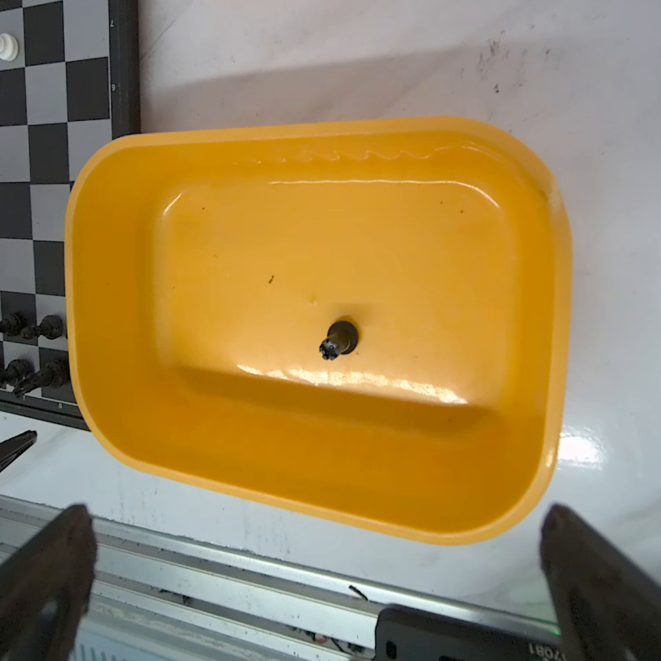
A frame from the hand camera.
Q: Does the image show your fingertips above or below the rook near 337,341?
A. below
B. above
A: A.
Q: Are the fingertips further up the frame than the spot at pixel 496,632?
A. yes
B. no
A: A.
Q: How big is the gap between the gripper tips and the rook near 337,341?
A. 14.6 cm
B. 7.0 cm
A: A.
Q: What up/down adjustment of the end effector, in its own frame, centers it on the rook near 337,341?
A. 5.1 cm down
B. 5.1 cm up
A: A.
